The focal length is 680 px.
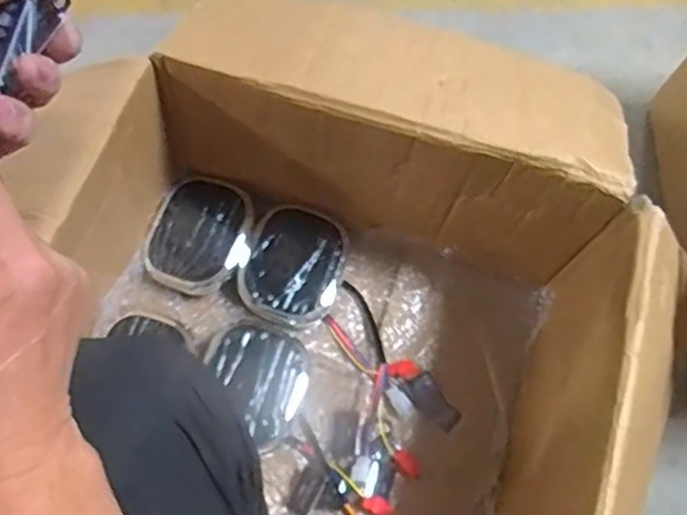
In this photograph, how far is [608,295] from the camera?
62.1 centimetres

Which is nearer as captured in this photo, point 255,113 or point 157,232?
point 255,113

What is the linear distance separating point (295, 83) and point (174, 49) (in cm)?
11.6

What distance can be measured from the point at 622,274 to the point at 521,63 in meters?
0.245

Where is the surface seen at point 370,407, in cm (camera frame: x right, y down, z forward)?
(2.8, 16.1, 73.2)

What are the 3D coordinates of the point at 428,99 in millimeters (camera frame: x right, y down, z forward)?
(76, -143, 627)

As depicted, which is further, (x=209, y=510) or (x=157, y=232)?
(x=157, y=232)

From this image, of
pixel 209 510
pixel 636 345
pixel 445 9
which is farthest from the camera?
pixel 445 9

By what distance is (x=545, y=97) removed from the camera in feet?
2.191

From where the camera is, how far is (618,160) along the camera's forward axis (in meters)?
0.631

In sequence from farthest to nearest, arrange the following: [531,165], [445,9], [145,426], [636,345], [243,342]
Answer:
[445,9]
[243,342]
[531,165]
[636,345]
[145,426]

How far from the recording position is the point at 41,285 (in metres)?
0.246

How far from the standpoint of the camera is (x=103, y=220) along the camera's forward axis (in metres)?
0.631

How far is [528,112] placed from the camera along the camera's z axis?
642 mm

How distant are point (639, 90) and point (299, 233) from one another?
517 mm

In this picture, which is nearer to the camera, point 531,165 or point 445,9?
point 531,165

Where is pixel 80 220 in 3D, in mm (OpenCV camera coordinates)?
(-228, -32, 578)

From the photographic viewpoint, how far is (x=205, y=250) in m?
0.745

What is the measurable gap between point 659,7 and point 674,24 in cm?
3.6

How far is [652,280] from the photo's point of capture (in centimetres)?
58.1

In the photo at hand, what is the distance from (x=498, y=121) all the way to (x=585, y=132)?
0.278 feet

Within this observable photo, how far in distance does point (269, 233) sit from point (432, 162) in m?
0.216

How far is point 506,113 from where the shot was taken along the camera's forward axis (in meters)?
0.635
